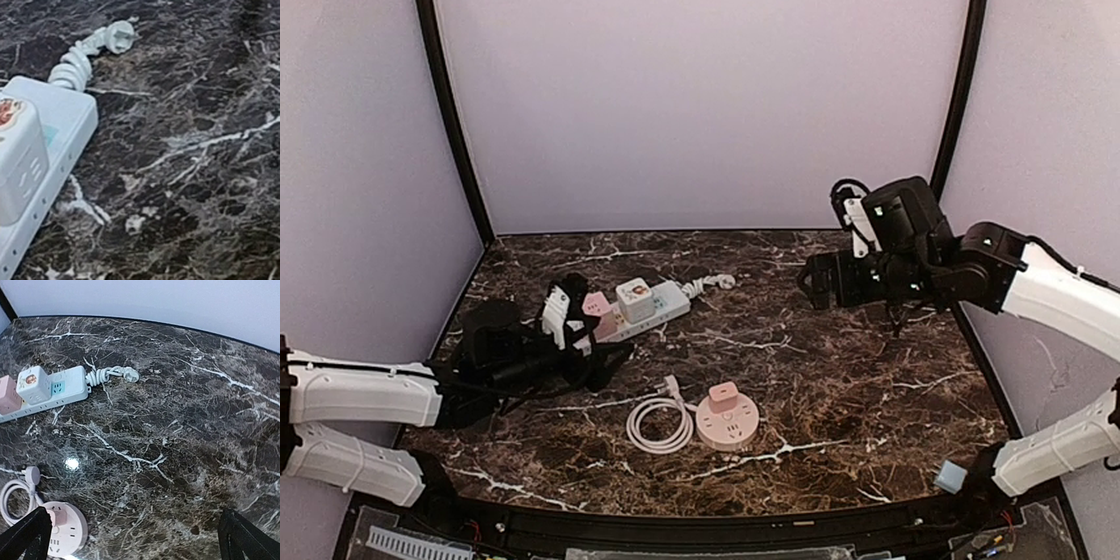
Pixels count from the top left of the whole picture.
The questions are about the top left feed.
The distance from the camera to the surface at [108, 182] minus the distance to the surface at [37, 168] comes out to 5.6 cm.
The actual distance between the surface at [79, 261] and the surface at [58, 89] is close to 13.6 cm.
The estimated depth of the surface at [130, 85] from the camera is 39.7 cm.
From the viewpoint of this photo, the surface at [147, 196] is 31.4 cm away.
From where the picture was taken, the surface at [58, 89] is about 34.3 cm away.
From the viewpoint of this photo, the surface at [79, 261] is 27.8 cm away.
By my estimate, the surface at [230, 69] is 41.4 cm from the camera.
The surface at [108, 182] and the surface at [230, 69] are 17.5 cm apart.
